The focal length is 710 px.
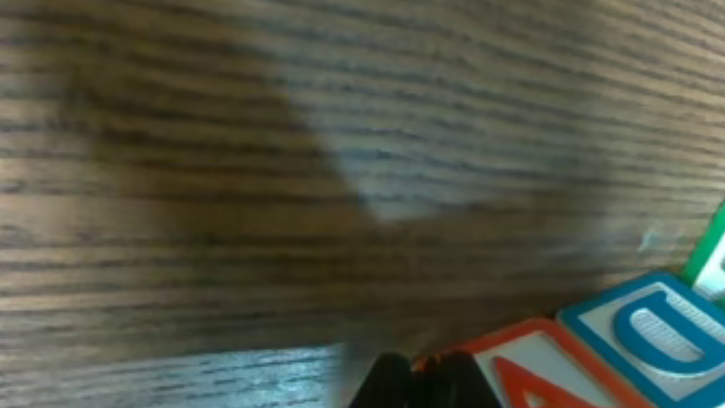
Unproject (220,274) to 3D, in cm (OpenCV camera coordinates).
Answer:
(-1.7, 0.8, 8.8)

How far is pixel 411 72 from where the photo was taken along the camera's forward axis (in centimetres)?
8.7

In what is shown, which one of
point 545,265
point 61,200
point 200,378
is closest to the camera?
point 61,200

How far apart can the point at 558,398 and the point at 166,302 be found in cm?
5.9

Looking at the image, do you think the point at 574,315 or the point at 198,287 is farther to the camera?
the point at 574,315

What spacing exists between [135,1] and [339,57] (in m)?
0.023

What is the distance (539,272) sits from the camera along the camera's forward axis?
12.0 centimetres

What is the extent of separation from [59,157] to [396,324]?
0.180 feet

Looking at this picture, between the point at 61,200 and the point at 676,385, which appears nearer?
the point at 61,200

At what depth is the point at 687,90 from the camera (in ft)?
0.380

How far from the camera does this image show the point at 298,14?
0.250ft

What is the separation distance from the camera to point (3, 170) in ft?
0.230

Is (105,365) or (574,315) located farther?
(574,315)

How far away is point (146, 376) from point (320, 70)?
0.141 ft

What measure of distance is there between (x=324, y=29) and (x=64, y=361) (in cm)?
4.7

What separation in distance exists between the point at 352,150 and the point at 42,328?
0.040m

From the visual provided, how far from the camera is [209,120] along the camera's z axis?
7.7cm

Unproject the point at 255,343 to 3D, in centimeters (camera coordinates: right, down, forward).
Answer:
(-1.4, 1.8, 9.6)

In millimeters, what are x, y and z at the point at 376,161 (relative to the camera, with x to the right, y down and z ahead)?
(2, -6, 91)

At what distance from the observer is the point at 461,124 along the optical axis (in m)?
0.095

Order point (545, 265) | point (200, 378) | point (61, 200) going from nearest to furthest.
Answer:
point (61, 200), point (200, 378), point (545, 265)

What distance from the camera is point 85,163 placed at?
0.074m

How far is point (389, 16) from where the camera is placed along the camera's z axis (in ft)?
0.267
